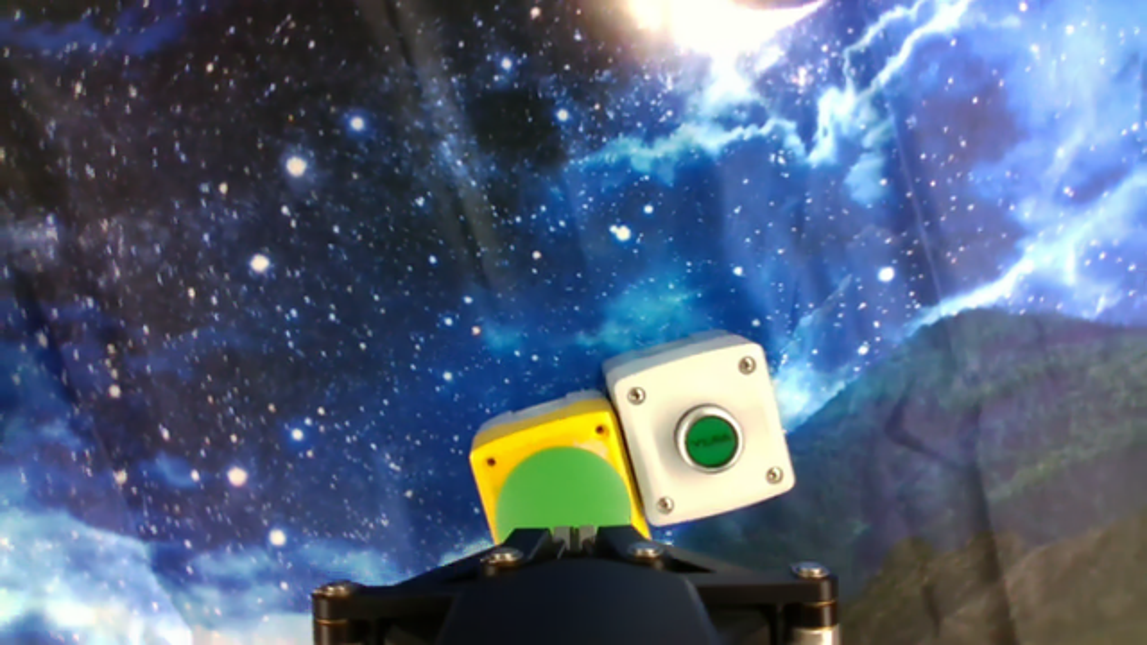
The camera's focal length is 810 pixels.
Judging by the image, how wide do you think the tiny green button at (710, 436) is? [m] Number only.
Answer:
0.023
